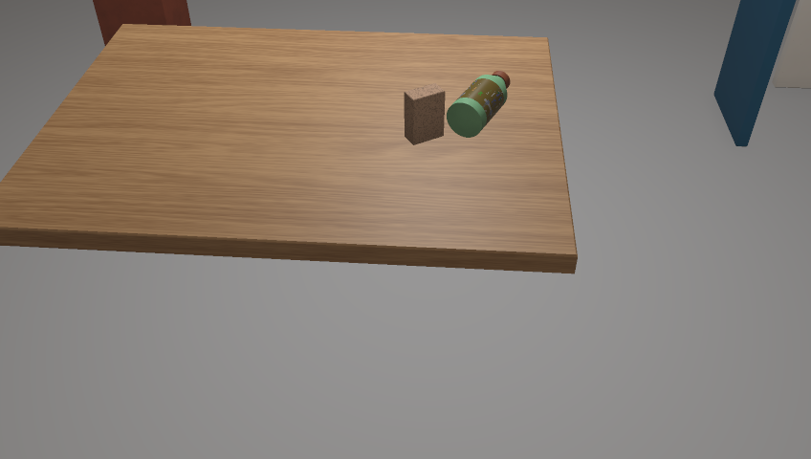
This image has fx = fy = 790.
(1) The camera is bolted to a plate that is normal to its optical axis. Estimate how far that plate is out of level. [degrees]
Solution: 50
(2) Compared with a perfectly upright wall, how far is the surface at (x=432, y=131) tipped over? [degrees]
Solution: 0
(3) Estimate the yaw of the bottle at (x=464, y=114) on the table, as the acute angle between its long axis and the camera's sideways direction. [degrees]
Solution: 61
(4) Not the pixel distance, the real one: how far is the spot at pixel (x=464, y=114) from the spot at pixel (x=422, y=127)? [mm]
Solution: 59
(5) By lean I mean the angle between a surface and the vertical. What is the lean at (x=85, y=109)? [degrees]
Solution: 90
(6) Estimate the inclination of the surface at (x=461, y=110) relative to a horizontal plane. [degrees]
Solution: 90
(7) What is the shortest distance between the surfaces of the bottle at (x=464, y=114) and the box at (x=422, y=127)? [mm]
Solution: 8
